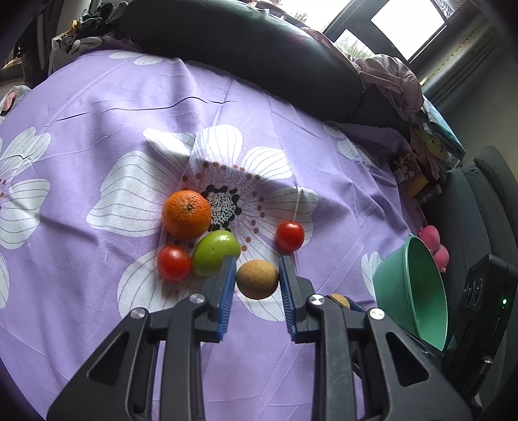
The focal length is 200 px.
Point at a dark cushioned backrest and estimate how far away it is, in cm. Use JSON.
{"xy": [243, 42], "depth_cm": 35.0}
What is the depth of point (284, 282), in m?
0.096
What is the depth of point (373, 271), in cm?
26.6
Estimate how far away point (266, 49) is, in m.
0.369
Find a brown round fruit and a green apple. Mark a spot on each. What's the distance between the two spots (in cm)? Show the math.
Brown round fruit: pixel (257, 279), depth ≈ 10.8 cm
Green apple: pixel (216, 253), depth ≈ 14.6 cm
Difference in the image plane ≈ 3.3 cm
Depth difference = 14.6 − 10.8 = 3.8 cm
Straight-line distance = √(difference in the image plane² + depth difference²) = √(3.3² + 3.8²) = 5.0 cm
